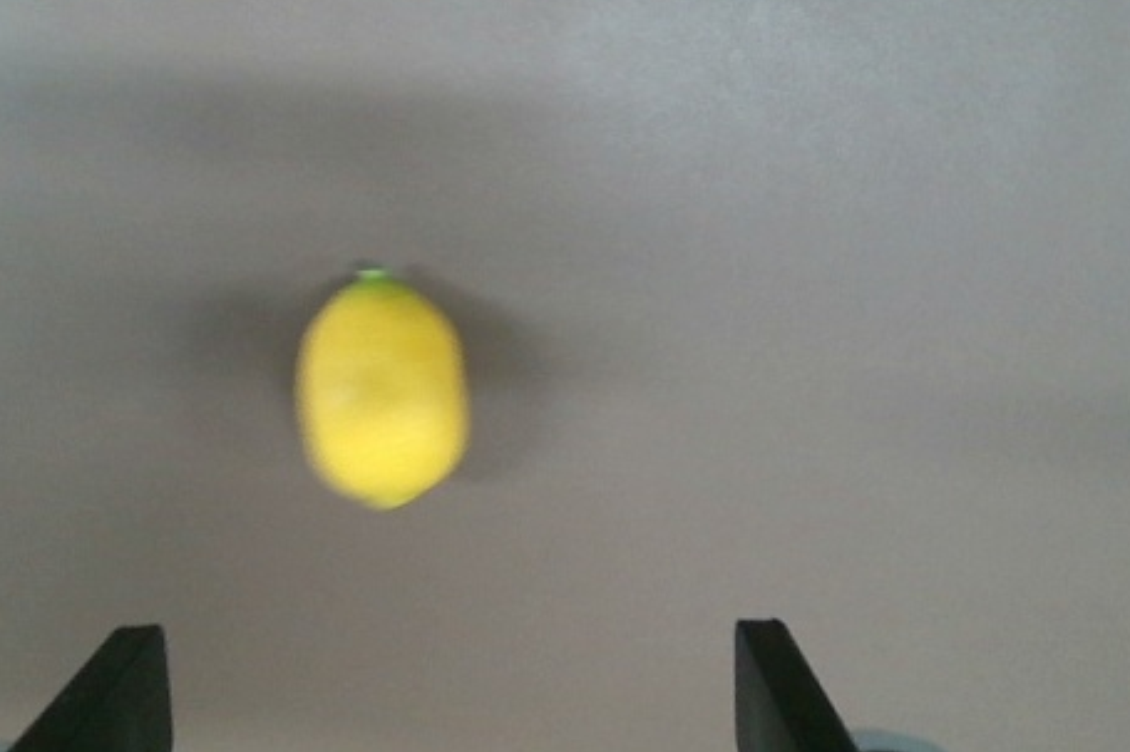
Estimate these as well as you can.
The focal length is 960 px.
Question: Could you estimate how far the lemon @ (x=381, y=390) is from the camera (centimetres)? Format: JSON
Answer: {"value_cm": 35.2}

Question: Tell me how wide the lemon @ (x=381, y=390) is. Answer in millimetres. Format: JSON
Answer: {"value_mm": 65}

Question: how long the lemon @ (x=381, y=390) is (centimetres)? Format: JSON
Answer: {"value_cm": 9.1}

